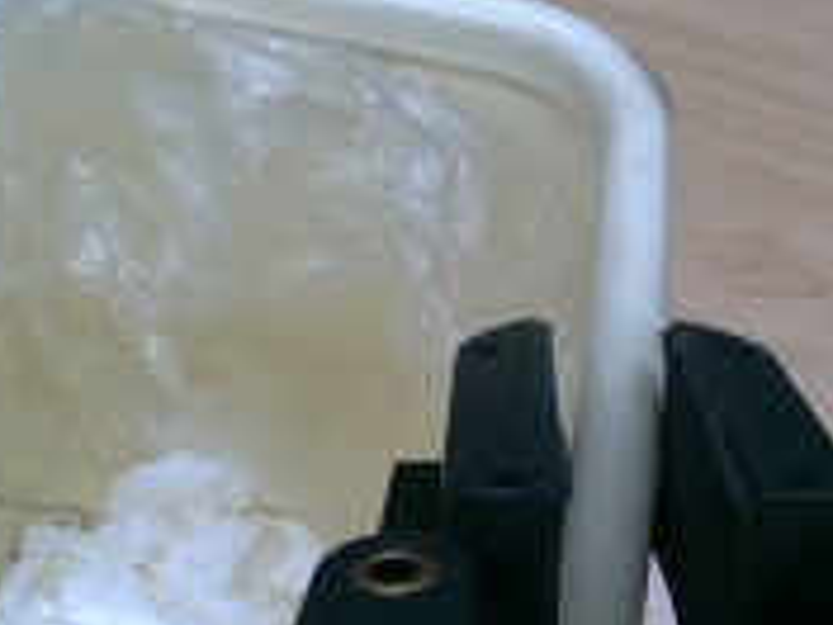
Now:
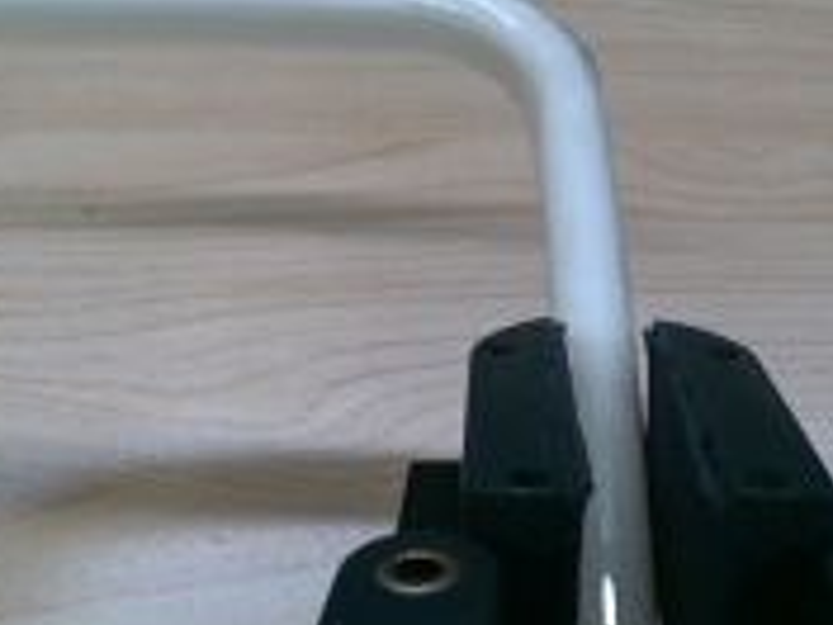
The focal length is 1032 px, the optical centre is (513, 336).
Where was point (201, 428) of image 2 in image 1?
out of view
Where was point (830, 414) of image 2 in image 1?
out of view
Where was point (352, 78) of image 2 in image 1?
out of view
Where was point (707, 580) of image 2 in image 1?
on the gripper
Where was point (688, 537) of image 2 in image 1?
on the gripper
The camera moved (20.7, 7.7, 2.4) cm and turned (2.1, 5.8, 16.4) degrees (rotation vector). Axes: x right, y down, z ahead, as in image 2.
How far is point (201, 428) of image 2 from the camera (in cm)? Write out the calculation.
Same point in image 1: out of view, so can't triangulate
Estimated depth: about 21.0 cm
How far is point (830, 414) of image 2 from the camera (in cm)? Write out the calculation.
Same point in image 1: out of view, so can't triangulate
Estimated depth: about 21.1 cm
